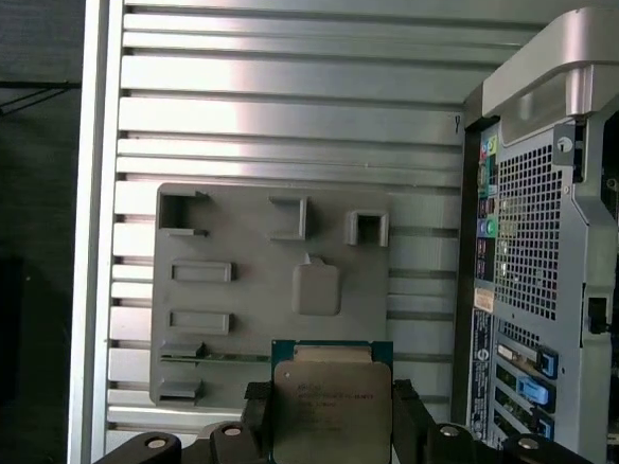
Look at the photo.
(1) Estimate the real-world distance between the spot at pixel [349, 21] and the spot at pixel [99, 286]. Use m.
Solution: 0.35 metres
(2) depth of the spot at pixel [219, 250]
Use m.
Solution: 0.39 metres
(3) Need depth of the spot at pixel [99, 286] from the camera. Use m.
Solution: 0.40 metres
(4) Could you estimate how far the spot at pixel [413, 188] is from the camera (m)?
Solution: 0.40 metres
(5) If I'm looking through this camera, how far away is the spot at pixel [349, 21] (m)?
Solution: 0.40 metres
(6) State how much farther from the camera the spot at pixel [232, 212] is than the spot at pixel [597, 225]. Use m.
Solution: 0.16 metres
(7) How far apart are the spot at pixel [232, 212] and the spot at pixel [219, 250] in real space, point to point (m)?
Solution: 0.04 metres
